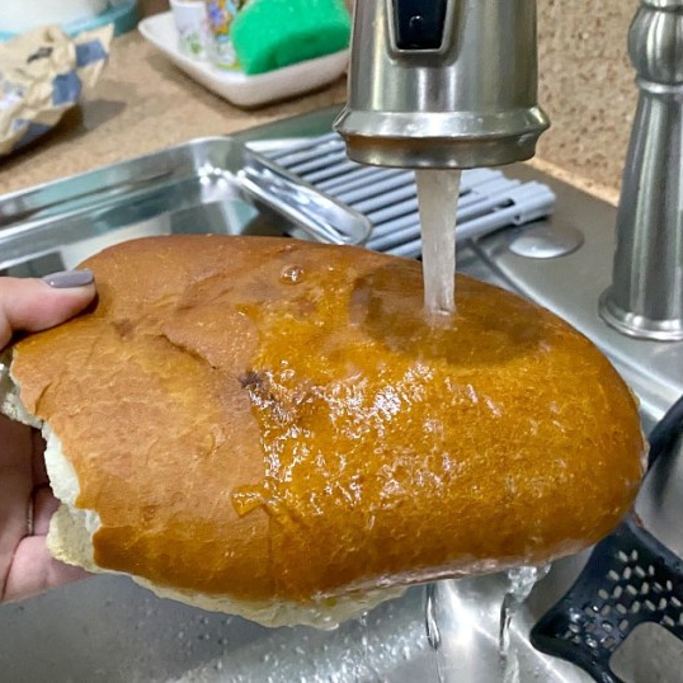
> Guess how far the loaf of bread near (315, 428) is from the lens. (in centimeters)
Looks like 48.7 cm.
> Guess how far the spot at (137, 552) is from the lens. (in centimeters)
Looks like 48.6 cm.
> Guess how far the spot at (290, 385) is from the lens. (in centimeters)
Looks like 50.0 cm.
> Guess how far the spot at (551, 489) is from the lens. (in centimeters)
Looks like 47.5 cm.
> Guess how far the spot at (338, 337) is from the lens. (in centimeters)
Looks like 51.2 cm.
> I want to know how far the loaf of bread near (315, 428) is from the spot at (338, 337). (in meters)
They're about 0.044 m apart.
